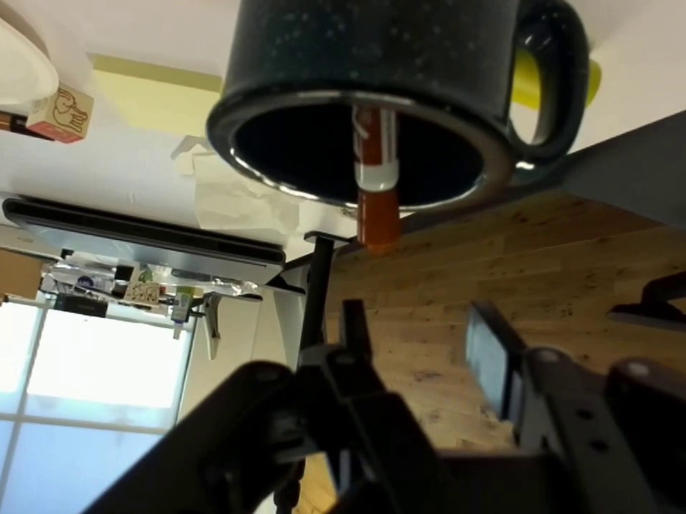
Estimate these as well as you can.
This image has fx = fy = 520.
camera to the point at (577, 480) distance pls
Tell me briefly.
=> It's roughly 7.8 centimetres from the lens.
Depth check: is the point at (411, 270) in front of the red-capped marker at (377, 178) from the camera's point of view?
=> nope
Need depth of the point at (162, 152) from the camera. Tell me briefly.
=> Approximately 46.4 centimetres.
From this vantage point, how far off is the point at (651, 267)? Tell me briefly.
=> Approximately 174.1 centimetres.
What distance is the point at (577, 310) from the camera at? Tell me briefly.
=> That's 194.5 centimetres.
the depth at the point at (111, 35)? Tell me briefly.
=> Depth: 28.8 centimetres.
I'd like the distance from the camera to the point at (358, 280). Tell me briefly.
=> I'd say 336.5 centimetres.
